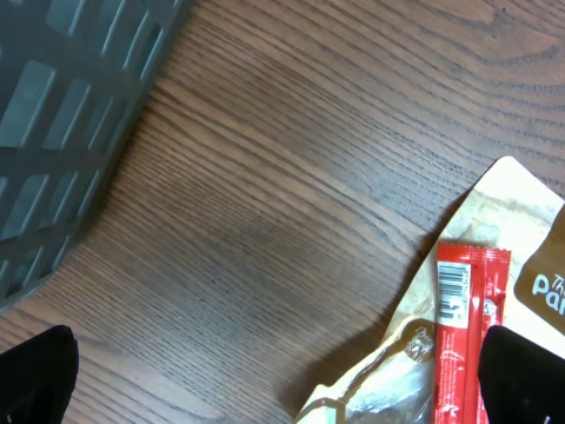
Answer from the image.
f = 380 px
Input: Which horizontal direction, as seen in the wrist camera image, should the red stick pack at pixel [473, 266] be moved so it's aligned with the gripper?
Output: left
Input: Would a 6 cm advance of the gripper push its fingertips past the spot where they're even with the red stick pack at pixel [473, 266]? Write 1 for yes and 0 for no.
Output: 0
